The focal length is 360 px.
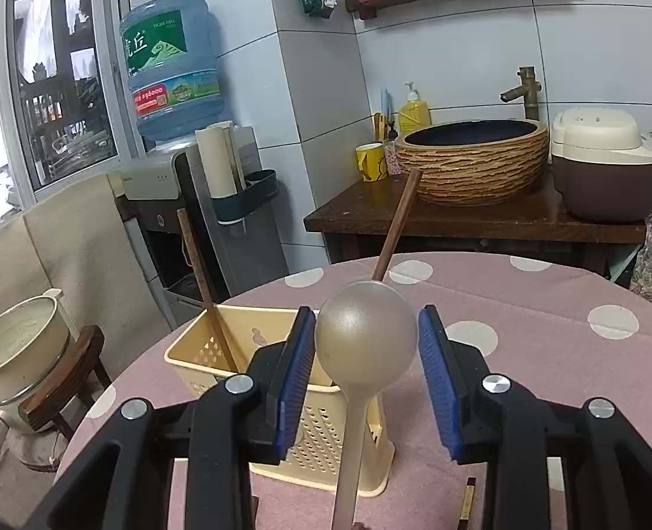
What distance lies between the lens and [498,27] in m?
0.778

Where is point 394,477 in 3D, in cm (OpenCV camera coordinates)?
(5.3, 18.6, 26.9)

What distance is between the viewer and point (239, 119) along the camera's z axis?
951 mm

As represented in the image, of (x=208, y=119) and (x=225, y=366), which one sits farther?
(x=208, y=119)

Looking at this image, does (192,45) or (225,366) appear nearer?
(225,366)

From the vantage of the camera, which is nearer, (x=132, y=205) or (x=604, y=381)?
(x=604, y=381)

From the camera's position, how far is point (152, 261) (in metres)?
1.059

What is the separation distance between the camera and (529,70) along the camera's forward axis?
2.407 feet

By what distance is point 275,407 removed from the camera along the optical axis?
0.078 meters

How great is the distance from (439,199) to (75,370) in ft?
2.616

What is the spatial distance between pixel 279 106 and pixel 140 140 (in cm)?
51.0

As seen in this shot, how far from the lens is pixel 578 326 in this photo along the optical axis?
34.7 centimetres

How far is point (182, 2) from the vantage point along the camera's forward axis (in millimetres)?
679

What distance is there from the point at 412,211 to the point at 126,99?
941 millimetres

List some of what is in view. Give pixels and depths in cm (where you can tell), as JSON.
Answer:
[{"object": "holder", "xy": [245, 349]}, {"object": "tabletop", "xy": [572, 344], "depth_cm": 32.9}, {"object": "grey ladle", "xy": [364, 344], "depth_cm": 11.5}]

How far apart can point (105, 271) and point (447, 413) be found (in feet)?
3.612

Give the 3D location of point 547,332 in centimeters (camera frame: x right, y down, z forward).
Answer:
(25.5, 8.7, 36.0)

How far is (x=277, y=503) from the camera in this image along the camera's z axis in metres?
0.268
